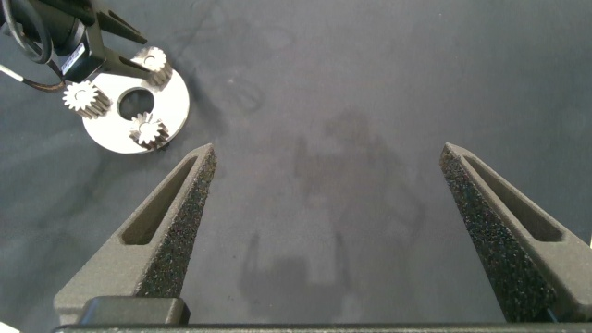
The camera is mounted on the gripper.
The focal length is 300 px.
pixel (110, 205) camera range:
37.1 centimeters.
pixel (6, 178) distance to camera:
37.5 centimeters.
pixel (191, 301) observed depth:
34.7 centimeters.
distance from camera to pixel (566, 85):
44.4 centimeters.
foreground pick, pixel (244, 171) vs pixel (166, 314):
Pixel (166, 314).
